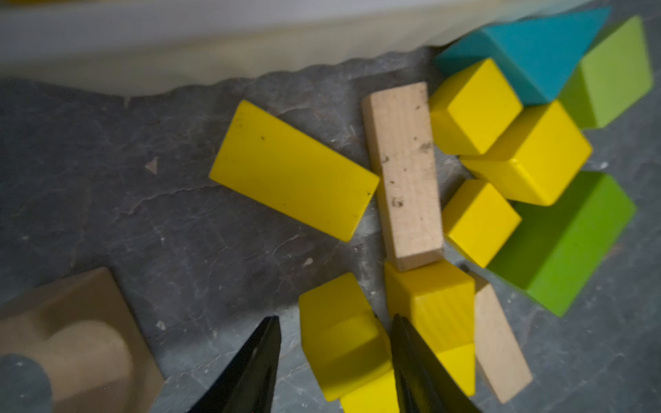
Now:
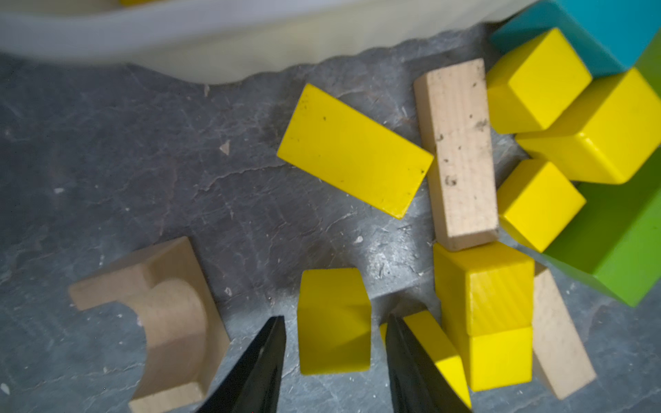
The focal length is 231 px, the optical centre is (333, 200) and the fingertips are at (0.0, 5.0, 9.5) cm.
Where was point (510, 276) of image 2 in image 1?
[452, 297]
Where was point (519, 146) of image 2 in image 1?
[463, 165]
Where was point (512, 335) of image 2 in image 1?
[455, 353]
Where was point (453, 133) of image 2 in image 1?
[398, 155]
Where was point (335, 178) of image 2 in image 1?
[277, 201]
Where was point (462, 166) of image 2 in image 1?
[408, 187]
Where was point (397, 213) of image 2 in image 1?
[344, 237]
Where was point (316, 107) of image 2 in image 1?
[252, 126]
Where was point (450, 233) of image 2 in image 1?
[398, 253]
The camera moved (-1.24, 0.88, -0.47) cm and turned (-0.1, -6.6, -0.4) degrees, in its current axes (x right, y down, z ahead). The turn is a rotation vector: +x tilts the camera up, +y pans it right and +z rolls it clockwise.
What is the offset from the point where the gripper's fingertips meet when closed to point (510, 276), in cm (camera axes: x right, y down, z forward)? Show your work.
Same point in image 1: (452, 297)
Lens distortion: small
Corrected for the turn = (452, 297) rotated by (0.1, 6.6, 0.4) degrees = (487, 304)
Shift in y = 304 - 276 = 28 px
Pixels from centre = 304 - 200 = 104 px
Depth = (focal length * move down - pixels from centre * move ahead) / shift = (231 * 0.88 - 104 * (-0.47)) / 28 = (203.28 - (-48.88)) / 28 = 252.16 / 28 = 9.0 cm
Right of the camera ~ 6.9 cm
Down from the camera ~ 2.8 cm
From the fingertips = (right, down, depth) - fingertips = (6.9, 2.8, 9.0) - (0.0, 5.0, 9.5) = (6.9, -2.2, -0.5) cm
Would the fingertips close on that exact spot? no
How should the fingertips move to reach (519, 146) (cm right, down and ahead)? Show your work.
Same point in image 1: (463, 165)
Lens distortion: small
Corrected for the turn = (463, 165) rotated by (0.1, 6.6, 0.4) degrees = (501, 163)
Shift in x = 501 - 519 = -18 px
Pixels from centre = 501 - 333 = 168 px
Depth = (focal length * move right - pixels from centre * move ahead) / shift = (231 * (-1.24) - 168 * (-0.47)) / (-18) = (-286.44 - (-78.96)) / (-18) = -207.48 / (-18) = 11.5 cm
Right of the camera = (x - centre x) * depth / focal length = (519 - 333) * 11.5 / 231 = 9.3 cm
Down from the camera = (y - centre y) * depth / focal length = (146 - 200) * 11.5 / 231 = -2.7 cm
From the fingertips = (right, down, depth) - fingertips = (9.3, -2.7, 11.5) - (0.0, 5.0, 9.5) = (9.3, -7.7, 2.0) cm
Would the fingertips close on that exact spot? no
